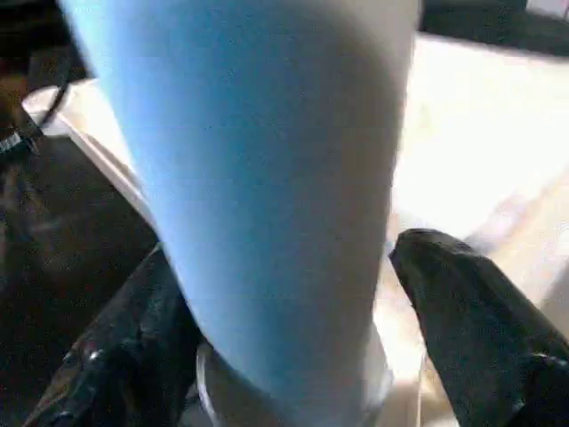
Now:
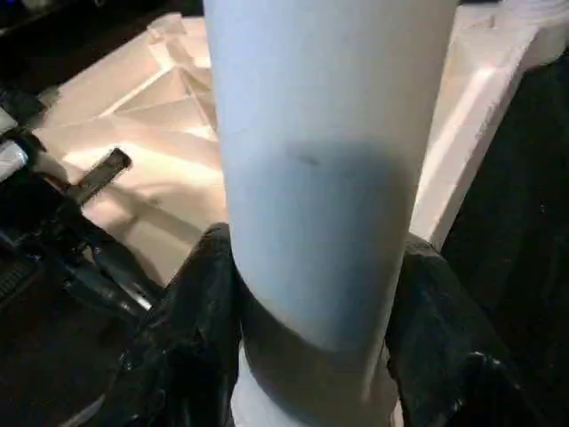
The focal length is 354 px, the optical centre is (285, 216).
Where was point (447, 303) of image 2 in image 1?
on the gripper
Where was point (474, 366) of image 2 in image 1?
on the gripper
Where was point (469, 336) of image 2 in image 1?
on the gripper
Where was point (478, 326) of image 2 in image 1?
on the gripper
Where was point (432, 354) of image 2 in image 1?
on the gripper
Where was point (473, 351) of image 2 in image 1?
on the gripper
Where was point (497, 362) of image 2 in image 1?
on the gripper
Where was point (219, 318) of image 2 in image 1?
on the gripper
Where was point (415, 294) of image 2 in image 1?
on the gripper
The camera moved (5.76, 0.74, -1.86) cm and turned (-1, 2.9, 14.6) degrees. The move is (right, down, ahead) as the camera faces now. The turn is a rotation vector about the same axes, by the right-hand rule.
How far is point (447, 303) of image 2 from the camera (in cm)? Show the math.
In image 1: it moves with the camera, so can't triangulate
Estimated depth ≈ 7.1 cm
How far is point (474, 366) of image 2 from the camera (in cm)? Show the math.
In image 1: it moves with the camera, so can't triangulate
Estimated depth ≈ 6.1 cm
